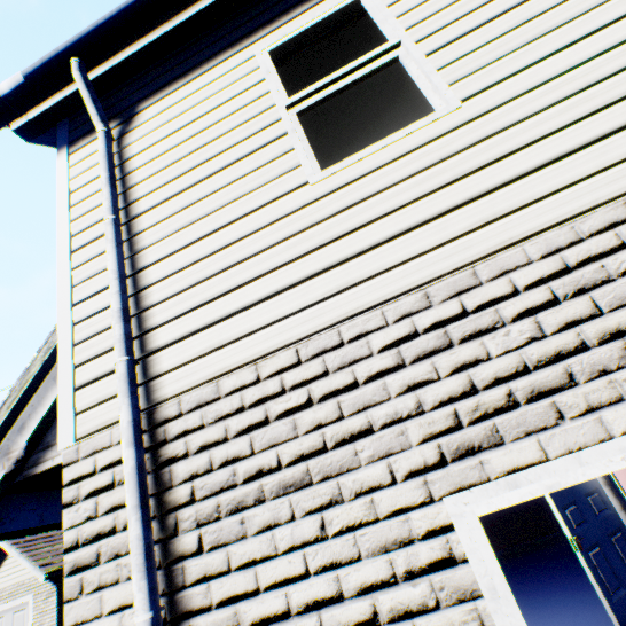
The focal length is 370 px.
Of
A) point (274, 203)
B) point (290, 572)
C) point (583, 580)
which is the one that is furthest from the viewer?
point (583, 580)

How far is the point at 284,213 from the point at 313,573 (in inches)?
77.5

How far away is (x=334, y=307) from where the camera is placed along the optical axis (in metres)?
2.05

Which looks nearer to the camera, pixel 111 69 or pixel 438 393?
pixel 438 393

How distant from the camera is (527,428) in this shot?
1.55 m

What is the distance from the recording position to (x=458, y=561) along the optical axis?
149 centimetres

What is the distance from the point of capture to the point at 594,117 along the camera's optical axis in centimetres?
189

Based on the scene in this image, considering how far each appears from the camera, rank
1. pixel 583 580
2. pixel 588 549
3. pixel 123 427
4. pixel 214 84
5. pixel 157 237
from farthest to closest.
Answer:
pixel 583 580, pixel 588 549, pixel 214 84, pixel 157 237, pixel 123 427

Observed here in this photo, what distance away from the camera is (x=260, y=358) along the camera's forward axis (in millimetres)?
2104

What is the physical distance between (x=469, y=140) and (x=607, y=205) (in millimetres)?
799

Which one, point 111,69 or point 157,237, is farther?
point 111,69

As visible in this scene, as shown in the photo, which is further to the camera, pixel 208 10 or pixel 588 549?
pixel 588 549

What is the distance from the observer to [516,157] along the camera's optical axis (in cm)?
197

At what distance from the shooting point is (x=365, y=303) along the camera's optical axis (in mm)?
1996

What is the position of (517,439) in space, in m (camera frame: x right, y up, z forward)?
(0.88, -0.54, 1.55)

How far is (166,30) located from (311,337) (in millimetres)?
3283

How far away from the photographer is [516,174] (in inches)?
76.3

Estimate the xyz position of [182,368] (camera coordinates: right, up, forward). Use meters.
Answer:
(-0.79, -0.34, 2.26)

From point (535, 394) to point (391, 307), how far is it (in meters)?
0.77

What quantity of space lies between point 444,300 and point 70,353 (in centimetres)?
250

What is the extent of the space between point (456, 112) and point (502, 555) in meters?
11.0

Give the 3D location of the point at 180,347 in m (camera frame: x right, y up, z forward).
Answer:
(-0.82, -0.22, 2.32)

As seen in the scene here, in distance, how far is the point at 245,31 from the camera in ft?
10.6
